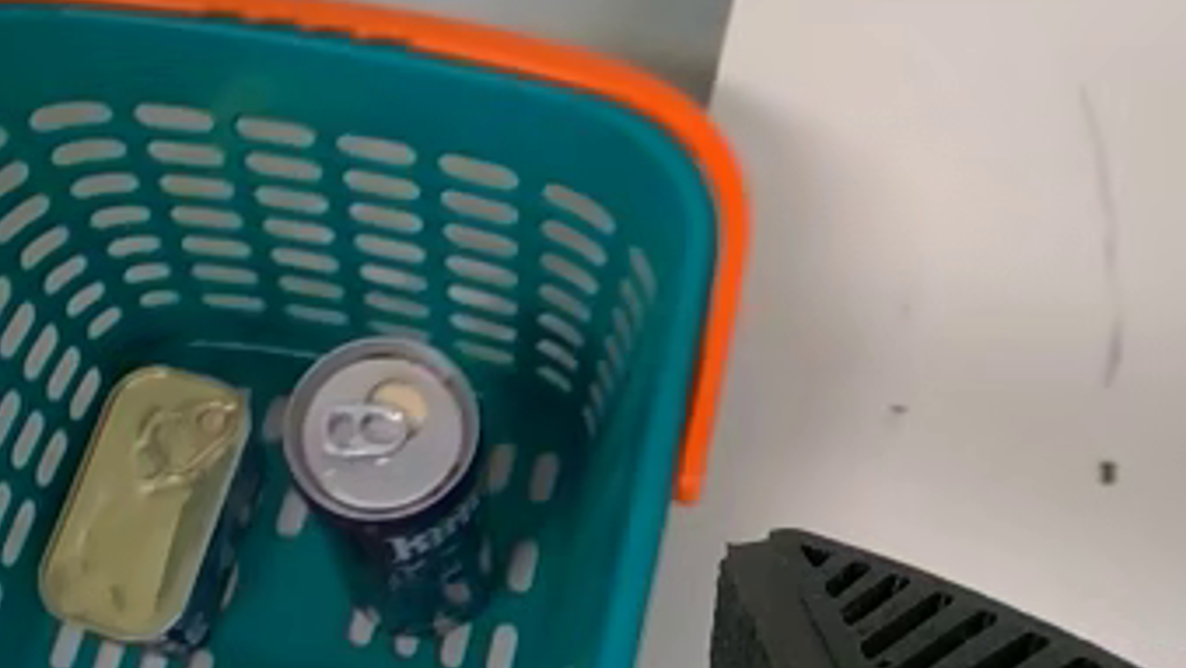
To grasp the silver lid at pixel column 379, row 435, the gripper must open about five centimetres.
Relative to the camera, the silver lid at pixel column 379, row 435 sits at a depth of thirty-nine centimetres.
